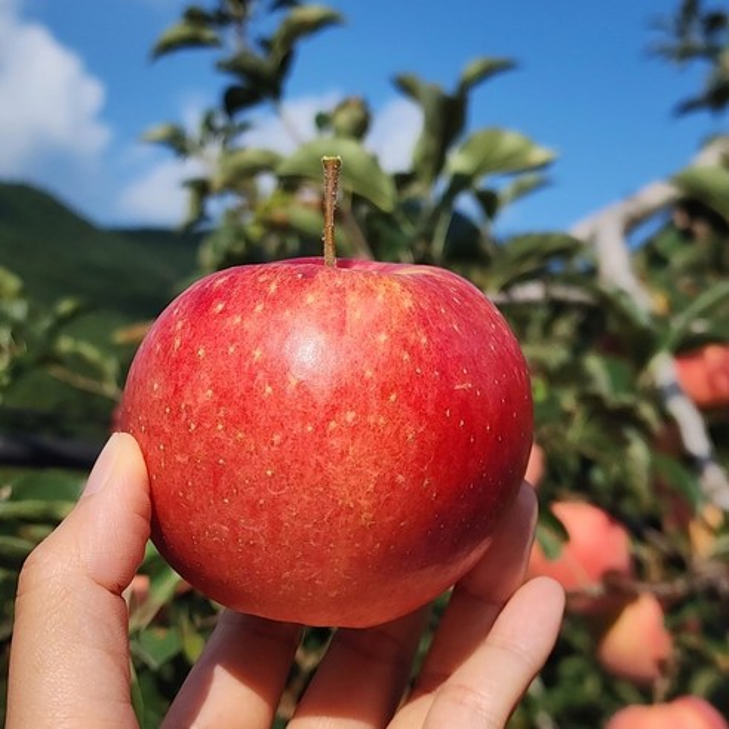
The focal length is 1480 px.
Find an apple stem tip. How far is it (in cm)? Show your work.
Pixel: (331, 206)
Endpoints: (329, 264), (332, 157)
Span in pixels = sqrt((332 - 329)^2 + (264 - 157)^2) = 107 px
Real span ≈ 2.3 cm
Distance = focal length * real span / span in pixels = 1480 * 2.3 / 107 = 31.8 cm
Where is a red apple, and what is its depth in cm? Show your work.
Pixel: (328, 434)
Endpoints: (144, 455), (529, 411)
Span in pixels = sqrt((529 - 144)^2 + (455 - 411)^2) = 388 px
Real span ≈ 7.7 cm
Distance = focal length * real span / span in pixels = 1480 * 7.7 / 388 = 29.4 cm
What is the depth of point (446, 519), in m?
0.298
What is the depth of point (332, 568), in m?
0.295
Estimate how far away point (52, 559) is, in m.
0.291
